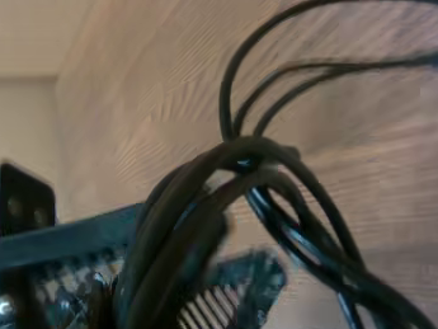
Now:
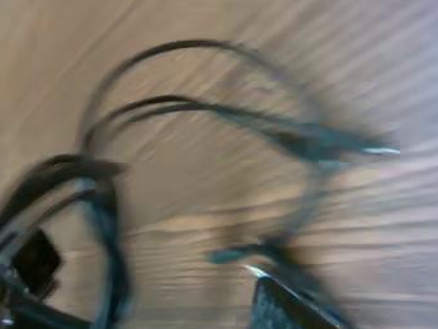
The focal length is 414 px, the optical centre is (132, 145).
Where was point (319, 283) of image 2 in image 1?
out of view
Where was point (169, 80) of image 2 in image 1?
out of view
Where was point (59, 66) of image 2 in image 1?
[159, 7]
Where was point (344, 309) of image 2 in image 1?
out of view
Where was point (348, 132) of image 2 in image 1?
out of view
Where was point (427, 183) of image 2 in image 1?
out of view
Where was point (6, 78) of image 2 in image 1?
[104, 32]
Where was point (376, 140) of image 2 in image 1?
out of view
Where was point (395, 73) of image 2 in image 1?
out of view
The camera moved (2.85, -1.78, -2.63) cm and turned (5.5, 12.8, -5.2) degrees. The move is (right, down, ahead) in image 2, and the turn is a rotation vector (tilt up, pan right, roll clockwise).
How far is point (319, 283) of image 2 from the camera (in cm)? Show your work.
In image 1: out of view, so can't triangulate
Depth ≈ 24.6 cm
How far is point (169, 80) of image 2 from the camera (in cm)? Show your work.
In image 1: out of view, so can't triangulate
Depth ≈ 35.7 cm
